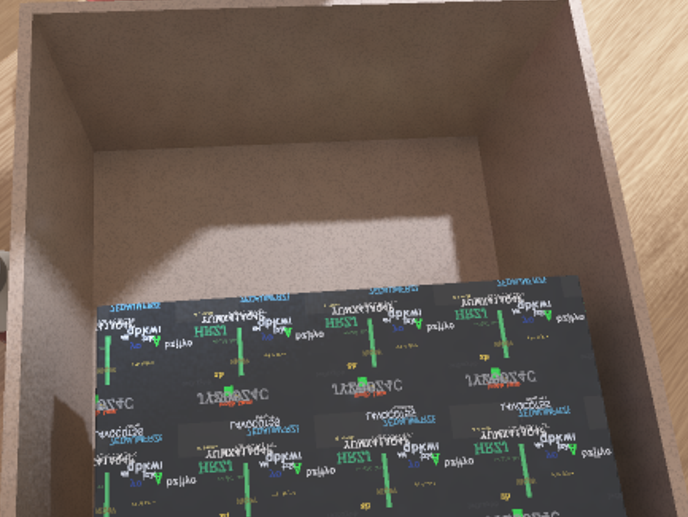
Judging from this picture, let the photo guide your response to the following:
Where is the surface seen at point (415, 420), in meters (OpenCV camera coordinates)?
(0.032, 0.073, 0.341)

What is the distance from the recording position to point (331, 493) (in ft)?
1.076

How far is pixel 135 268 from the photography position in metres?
0.513

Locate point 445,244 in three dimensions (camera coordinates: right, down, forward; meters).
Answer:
(0.073, -0.010, 0.547)

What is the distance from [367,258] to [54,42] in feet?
0.828

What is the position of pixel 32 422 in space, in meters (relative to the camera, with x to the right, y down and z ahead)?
(-0.145, 0.076, 0.338)

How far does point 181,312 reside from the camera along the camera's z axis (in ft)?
1.143

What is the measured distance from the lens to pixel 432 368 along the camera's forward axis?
1.145 ft

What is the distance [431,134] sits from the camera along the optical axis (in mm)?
565

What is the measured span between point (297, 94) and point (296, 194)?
84 mm

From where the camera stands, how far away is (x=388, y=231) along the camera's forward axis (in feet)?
1.787

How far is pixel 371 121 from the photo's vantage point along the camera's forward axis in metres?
0.535

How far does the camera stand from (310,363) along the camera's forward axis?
0.345 m

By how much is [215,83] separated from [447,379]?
23.7 centimetres

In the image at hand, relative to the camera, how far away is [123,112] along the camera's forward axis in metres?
0.483
